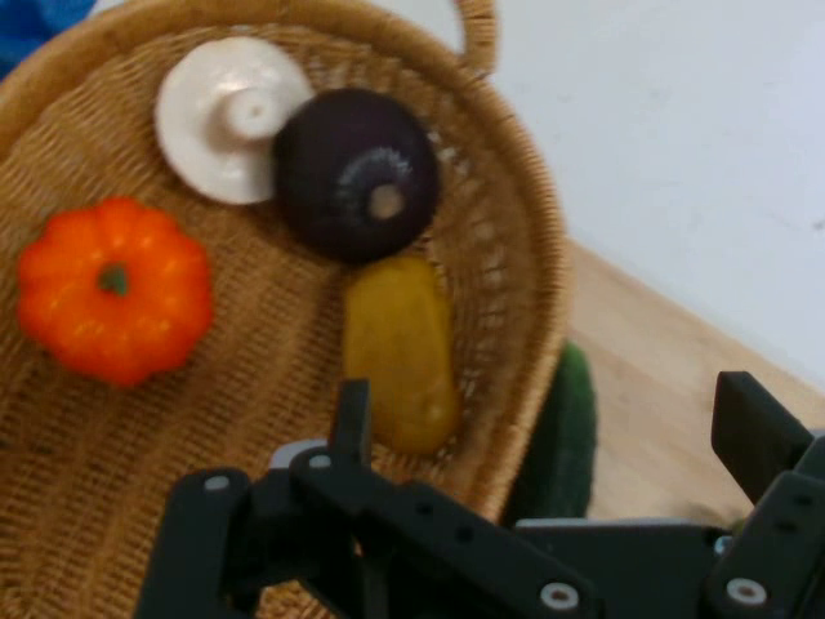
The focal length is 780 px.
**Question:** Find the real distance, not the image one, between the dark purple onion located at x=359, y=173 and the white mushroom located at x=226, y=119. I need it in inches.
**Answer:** Estimated: 2.6 in.

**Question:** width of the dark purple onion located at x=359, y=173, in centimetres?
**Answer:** Just about 7.8 cm.

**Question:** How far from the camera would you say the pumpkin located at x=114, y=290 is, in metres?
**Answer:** Roughly 0.329 m.

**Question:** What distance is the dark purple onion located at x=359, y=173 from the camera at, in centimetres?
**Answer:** The depth is 33.9 cm.

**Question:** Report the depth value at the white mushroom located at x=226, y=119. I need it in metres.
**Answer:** Around 0.351 m.

